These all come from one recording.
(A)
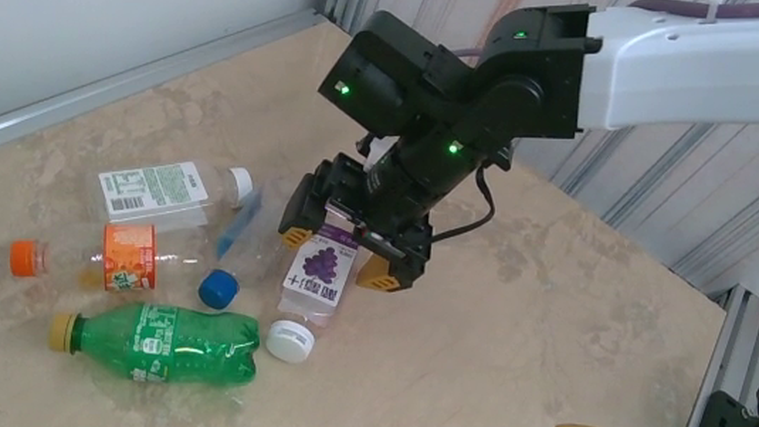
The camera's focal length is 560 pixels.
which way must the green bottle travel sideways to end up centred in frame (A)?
right
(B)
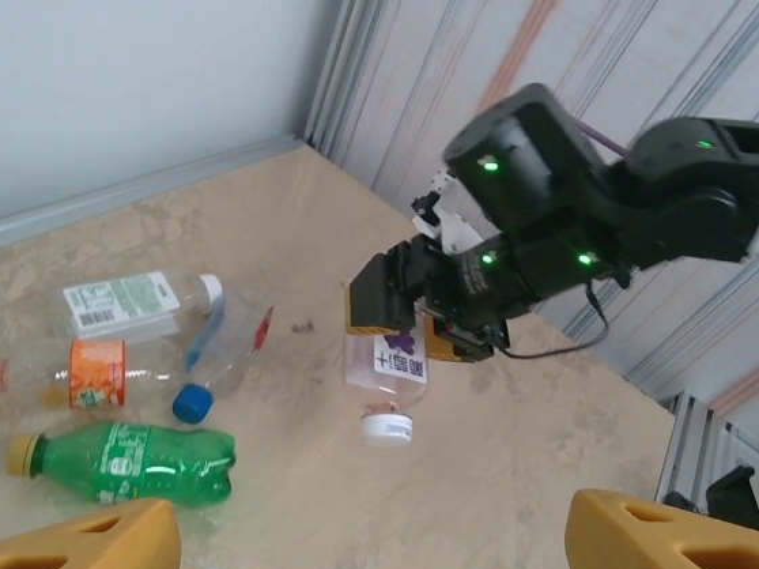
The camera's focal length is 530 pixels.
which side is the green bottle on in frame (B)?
left
